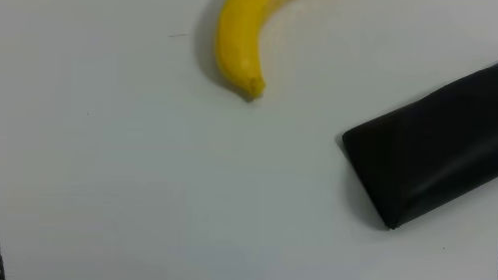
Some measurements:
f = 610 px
In camera coordinates, the pouch located at x=457, y=143 has a depth of 37.6 centimeters.
The side offset from the fingertips to the pouch located at x=457, y=143 works out to 13.6 centimeters right.
